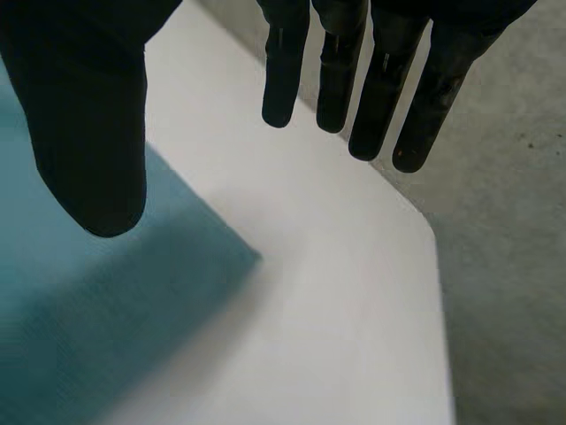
From where the picture was taken, the spot at pixel [470, 111] is about 58 cm away.
The spot at pixel [271, 204] lies at roughly 36 cm from the camera.
Looking through the camera, the spot at pixel [210, 247] is about 25 cm away.
The estimated depth of the spot at pixel [418, 207] from the camera is 68 cm.
Comparing how far the spot at pixel [532, 279] and the spot at pixel [296, 247] are from the camera, the farther is the spot at pixel [532, 279].
The distance from the camera to the spot at pixel [181, 273] comes out to 23 cm.
The direct distance between the spot at pixel [210, 247] and the spot at pixel [418, 207] works out to 54 cm.
distance from the spot at pixel [296, 247] to the spot at pixel [181, 273] is roughly 13 cm
